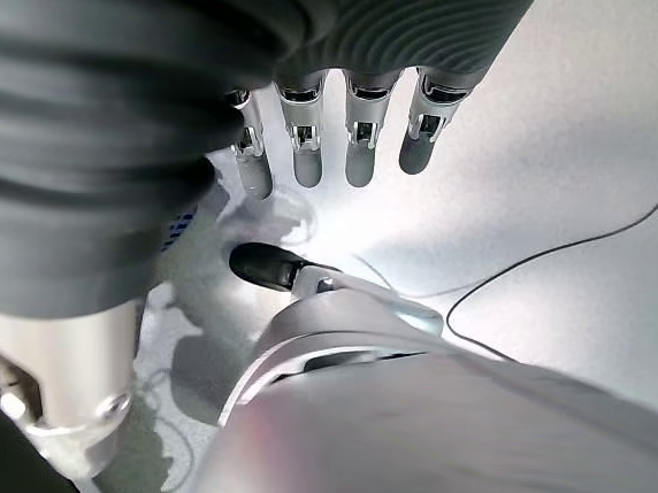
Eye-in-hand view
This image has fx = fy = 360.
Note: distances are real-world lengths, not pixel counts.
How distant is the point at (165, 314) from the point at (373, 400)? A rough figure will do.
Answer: 599 mm
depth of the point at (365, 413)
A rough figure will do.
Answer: 130 mm
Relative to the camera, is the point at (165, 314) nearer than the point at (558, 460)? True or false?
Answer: False
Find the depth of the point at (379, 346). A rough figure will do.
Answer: 205 mm
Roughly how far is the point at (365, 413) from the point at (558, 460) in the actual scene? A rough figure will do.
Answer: 59 mm
